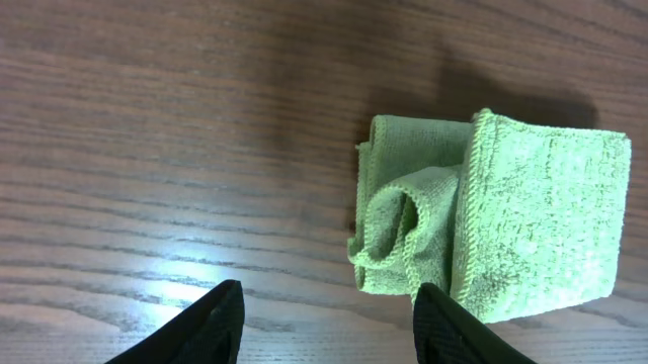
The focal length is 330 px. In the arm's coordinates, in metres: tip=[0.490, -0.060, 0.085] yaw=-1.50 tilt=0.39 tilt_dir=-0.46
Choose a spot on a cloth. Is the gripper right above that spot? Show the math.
Cloth: at (508, 227)
Going straight down, the gripper lands at: (291, 223)
Gap right in the image ≈ 0.099 m
Gap up in the image ≈ 0.004 m
Image right, in the arm's axes = (cos(yaw), sin(yaw)) = (cos(-1.50), sin(-1.50)) = (0.071, -0.997)
Image up, in the arm's axes = (-sin(yaw), cos(yaw)) = (0.997, 0.071)
Move = gap right × image right + gap up × image up = 0.099 × (0.071, -0.997) + 0.004 × (0.997, 0.071) = (0.011, -0.098) m
New position = tip + move = (0.490, -0.060) + (0.011, -0.098) = (0.501, -0.158) m
Distance to move = √(0.011² + (-0.098)²) = 0.099 m
Lined up (within 0.02 m)? 0.099 ≥ 0.02, so no
